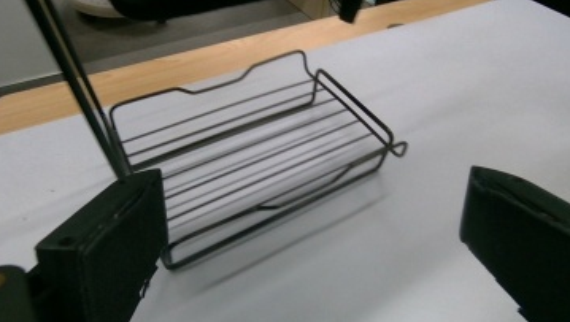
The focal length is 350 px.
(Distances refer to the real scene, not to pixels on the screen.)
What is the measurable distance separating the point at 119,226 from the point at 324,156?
0.874 ft

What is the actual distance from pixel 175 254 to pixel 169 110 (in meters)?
0.166

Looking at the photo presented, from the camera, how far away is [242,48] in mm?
474

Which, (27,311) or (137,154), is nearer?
(27,311)

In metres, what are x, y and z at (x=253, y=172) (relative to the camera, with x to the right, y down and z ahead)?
(-0.028, 0.010, 0.306)

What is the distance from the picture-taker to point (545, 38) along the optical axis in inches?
20.08

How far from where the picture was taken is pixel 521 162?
33.7 centimetres

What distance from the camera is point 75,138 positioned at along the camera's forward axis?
32.0cm

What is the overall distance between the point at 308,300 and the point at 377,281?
52 mm

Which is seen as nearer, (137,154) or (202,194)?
(202,194)

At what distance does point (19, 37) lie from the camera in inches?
43.93

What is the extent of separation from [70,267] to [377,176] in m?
0.281

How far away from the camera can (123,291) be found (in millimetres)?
69

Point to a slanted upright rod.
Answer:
(77,75)

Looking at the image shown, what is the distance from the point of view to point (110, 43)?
1538mm

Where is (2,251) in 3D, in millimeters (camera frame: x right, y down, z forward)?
(-204, 65, 242)

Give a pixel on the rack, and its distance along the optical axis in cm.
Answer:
(259,156), 31.9 cm

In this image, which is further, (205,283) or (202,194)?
(202,194)

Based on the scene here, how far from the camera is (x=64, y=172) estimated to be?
0.965 feet
